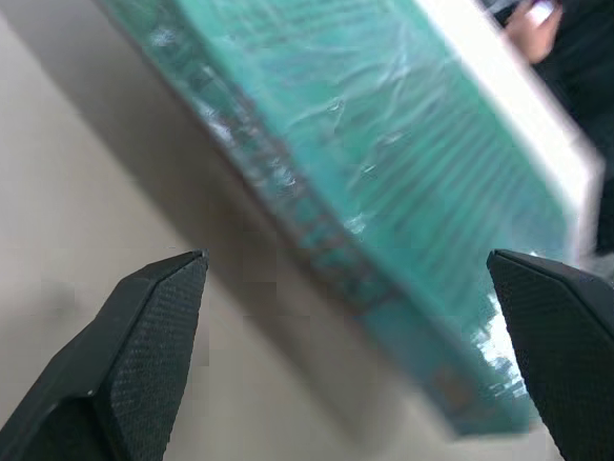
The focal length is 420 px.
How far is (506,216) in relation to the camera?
0.561ft

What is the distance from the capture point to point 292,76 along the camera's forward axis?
0.127 meters

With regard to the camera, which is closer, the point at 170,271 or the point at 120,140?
the point at 170,271

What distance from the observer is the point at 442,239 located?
0.441ft

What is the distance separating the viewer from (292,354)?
0.441 ft

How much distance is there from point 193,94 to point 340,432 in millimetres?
111

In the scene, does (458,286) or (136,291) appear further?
(458,286)

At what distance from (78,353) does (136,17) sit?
0.312ft

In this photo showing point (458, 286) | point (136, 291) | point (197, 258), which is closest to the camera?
point (136, 291)

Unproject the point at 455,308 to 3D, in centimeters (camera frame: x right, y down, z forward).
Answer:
(4.3, 2.3, 12.0)

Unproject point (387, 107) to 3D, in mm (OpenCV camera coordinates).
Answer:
(30, -46, 154)

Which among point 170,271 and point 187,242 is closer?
point 170,271

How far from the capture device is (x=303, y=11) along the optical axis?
0.148 m

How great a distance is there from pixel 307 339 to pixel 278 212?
0.048 meters

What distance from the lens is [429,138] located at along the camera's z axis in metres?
0.163

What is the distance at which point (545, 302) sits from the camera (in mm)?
78

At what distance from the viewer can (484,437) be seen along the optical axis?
0.391 feet

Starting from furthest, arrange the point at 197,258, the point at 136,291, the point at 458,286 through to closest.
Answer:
the point at 458,286 > the point at 197,258 > the point at 136,291

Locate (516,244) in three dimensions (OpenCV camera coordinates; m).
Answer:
(0.084, 0.006, 0.164)

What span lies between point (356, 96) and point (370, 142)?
20 mm

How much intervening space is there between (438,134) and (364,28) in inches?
2.10

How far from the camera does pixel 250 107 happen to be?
112 mm
